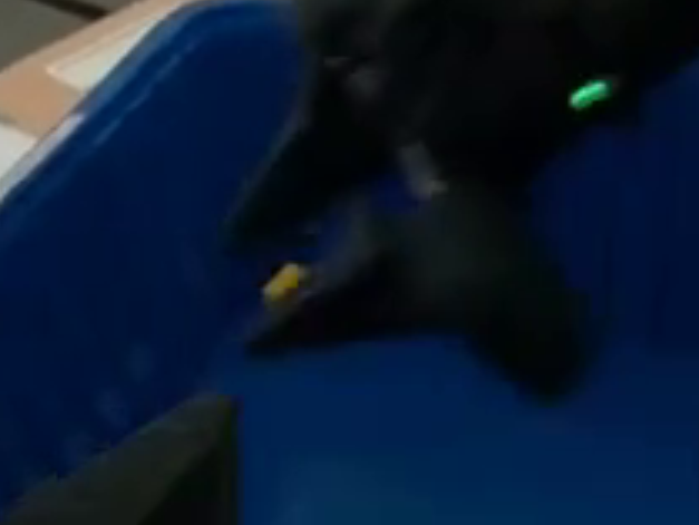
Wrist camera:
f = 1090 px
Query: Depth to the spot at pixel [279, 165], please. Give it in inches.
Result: 15.1 inches
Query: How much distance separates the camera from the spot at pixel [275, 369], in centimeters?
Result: 67.0 centimeters
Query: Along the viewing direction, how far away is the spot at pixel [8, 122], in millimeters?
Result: 1088 millimeters
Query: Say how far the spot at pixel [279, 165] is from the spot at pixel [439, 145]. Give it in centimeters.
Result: 8.2 centimeters
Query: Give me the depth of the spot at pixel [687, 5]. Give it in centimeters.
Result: 30.4 centimeters
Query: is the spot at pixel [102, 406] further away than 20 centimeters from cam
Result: yes
